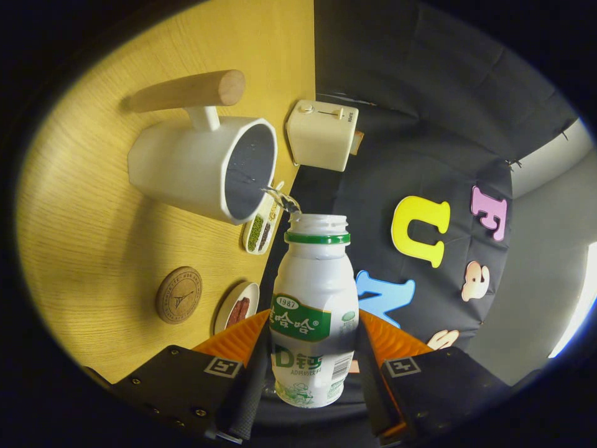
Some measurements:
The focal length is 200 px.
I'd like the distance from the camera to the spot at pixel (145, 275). 16.1 centimeters
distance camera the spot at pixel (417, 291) 67.3 centimeters
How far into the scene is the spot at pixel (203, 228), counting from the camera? 25.7 centimeters
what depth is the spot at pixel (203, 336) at 30.1 centimeters
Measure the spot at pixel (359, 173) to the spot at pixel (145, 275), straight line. 77.1 centimeters
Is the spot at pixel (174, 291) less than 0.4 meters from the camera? yes
